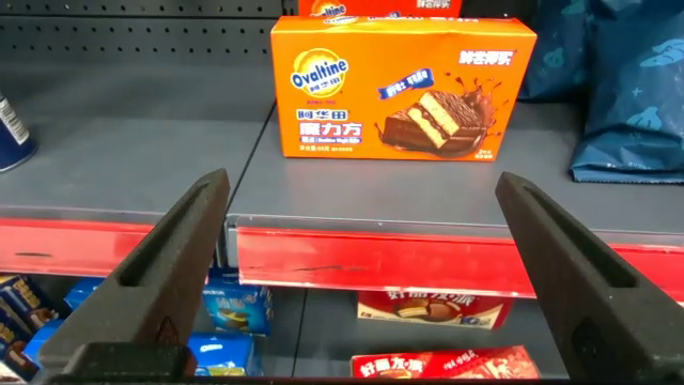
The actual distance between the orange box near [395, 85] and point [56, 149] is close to 29.9cm.
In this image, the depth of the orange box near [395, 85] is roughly 26.0cm.
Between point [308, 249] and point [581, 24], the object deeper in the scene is point [581, 24].
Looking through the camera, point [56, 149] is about 30.7cm away.
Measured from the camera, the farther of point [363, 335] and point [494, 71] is point [363, 335].
